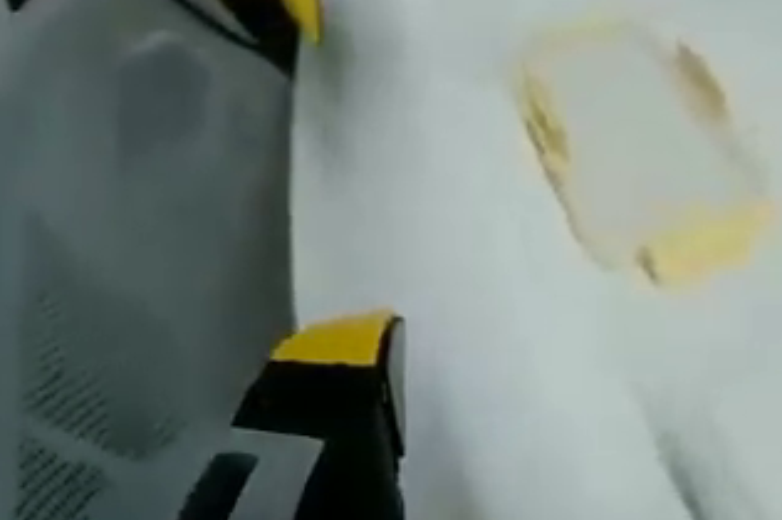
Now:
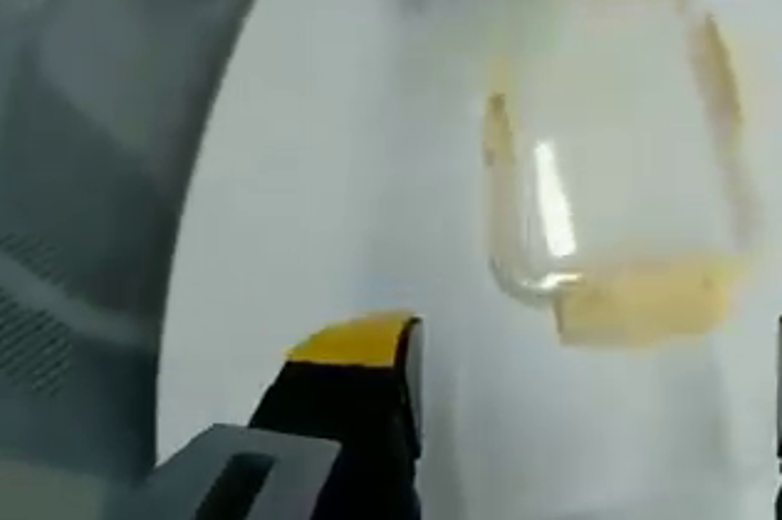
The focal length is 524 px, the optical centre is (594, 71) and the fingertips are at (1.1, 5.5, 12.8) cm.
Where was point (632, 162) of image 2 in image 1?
[657, 164]
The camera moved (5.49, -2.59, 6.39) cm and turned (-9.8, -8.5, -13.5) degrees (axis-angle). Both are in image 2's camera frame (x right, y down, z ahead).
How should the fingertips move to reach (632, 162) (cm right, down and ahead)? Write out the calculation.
Match in image 1: (657, 164)
Lens distortion: small
With the camera's turn undone = (657, 164) rotated by (9.8, 8.5, 13.5) degrees = (722, 97)
Shift in x = 722 - 632 = 90 px
Pixels from centre = 722 - 594 = 128 px
Depth = (focal length · move right - pixels from centre · move ahead) / shift = (524 · 5.49 - 128 · 6.39) / 90 = (2876.76 - 817.92) / 90 = 2058.84 / 90 = 22.9 cm
Right of the camera = (x - centre x) · depth / focal length = (632 - 594) · 22.9 / 524 = 1.7 cm
Down from the camera = (y - centre y) · depth / focal length = (162 - 71) · 22.9 / 524 = 4.0 cm
Offset = (right, down, depth) - fingertips = (1.7, 4.0, 22.9) - (1.1, 5.5, 12.8) = (0.6, -1.5, 10.1) cm
Would the fingertips close on that exact spot? no
